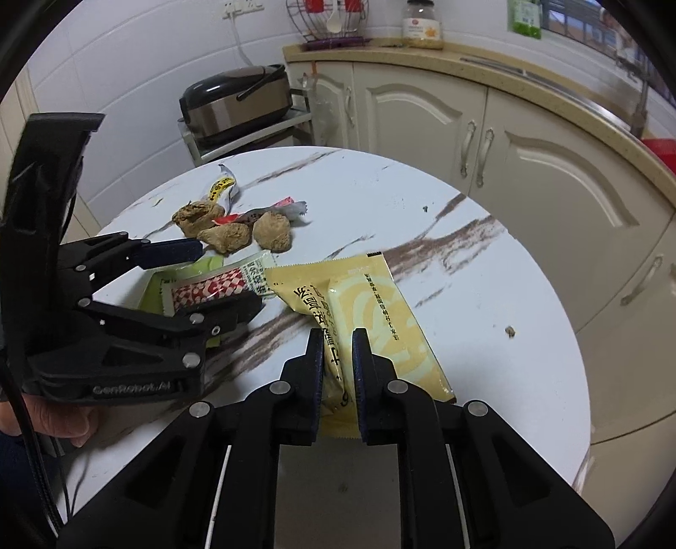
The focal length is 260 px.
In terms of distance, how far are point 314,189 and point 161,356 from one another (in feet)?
0.62

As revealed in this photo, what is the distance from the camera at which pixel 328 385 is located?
112 millimetres

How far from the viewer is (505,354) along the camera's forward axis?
0.12m

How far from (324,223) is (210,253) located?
0.312 ft

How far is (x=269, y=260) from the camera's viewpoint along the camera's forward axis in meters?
0.18

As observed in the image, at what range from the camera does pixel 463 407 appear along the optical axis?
0.07 m

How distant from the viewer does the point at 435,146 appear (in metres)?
0.56

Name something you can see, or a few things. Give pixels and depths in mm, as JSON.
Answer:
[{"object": "small crumb", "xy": [510, 332], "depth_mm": 127}, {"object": "yellow wrapper", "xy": [372, 313], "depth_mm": 141}, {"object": "round marble table", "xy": [486, 296], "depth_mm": 145}]

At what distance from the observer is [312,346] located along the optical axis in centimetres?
11.1

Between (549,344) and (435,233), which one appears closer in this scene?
(549,344)

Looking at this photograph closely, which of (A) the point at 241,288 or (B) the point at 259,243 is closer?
(A) the point at 241,288

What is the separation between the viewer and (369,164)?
25.4 cm

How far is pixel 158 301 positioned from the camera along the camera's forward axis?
6.35 inches

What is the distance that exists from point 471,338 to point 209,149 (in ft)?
2.78

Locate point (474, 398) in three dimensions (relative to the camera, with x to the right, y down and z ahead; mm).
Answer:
(71, 64, 109)

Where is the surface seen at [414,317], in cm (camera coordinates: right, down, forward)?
(4.4, 2.5, 14.0)

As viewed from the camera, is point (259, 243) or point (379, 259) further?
point (259, 243)

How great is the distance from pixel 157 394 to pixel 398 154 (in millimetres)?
764
